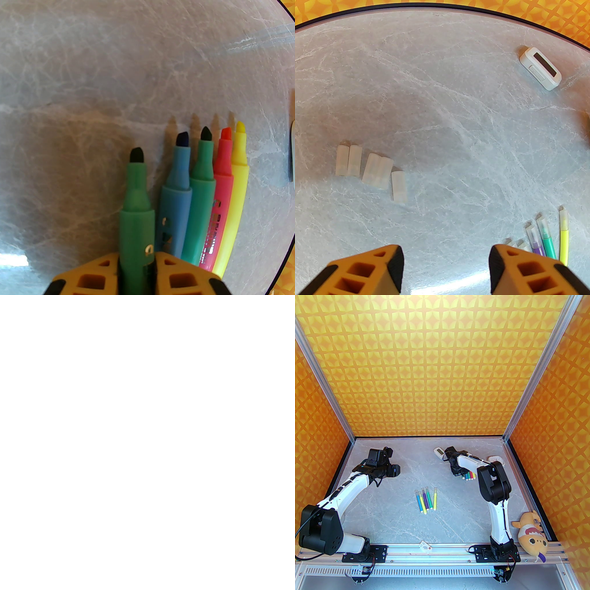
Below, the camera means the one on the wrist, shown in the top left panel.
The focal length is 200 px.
finger-to-uncapped green pen seen at <136, 201> gap: 37 millimetres.
